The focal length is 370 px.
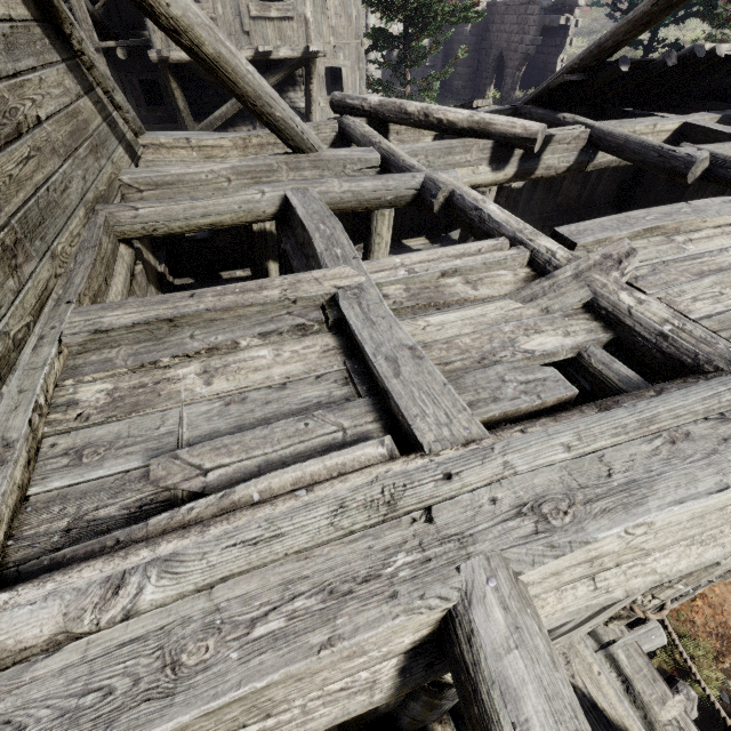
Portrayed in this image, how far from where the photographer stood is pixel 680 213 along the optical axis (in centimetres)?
423

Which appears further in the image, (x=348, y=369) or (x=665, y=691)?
(x=665, y=691)

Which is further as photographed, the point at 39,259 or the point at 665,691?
the point at 665,691

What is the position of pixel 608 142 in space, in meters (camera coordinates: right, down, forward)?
(4.82, -4.44, 7.27)

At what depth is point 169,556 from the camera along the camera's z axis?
5.20 ft

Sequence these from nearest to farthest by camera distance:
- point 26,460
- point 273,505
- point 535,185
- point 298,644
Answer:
1. point 298,644
2. point 273,505
3. point 26,460
4. point 535,185

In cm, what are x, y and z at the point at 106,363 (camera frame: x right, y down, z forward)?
(-191, -1, 270)

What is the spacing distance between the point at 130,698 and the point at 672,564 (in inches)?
102

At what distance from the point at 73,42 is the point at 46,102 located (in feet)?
5.85

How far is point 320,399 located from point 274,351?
62cm

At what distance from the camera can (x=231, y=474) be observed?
2.05 m

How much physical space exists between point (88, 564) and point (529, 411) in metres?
2.50

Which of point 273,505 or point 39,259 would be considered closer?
point 273,505

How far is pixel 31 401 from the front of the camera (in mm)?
2264

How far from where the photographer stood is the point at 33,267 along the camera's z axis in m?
2.88

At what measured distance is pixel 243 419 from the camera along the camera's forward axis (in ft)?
7.88

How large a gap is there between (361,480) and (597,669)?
3794 mm

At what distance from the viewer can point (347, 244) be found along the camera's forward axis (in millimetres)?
3799

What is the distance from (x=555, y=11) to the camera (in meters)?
23.1

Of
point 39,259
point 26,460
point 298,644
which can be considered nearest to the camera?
point 298,644

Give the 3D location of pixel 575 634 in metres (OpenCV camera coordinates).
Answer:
(2.16, 2.77, 3.77)

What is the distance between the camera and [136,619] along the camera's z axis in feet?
4.75

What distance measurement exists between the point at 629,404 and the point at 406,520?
4.93ft
